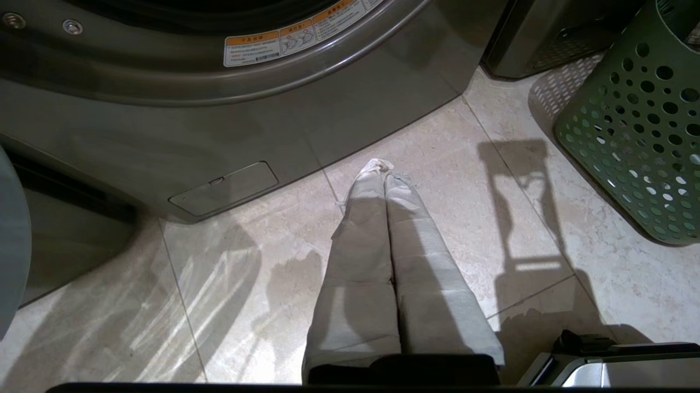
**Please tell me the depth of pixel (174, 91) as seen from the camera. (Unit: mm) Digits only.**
381

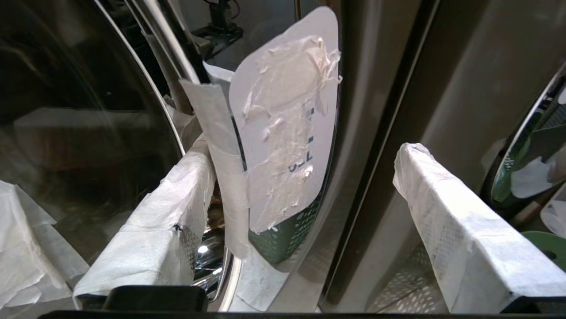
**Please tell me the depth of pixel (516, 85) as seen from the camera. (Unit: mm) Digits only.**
221

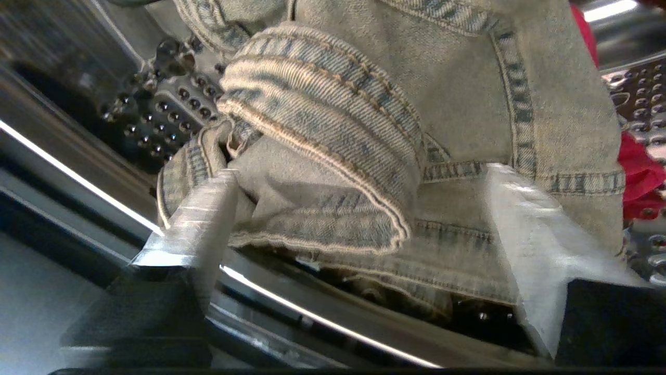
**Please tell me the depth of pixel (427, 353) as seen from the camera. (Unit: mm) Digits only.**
151

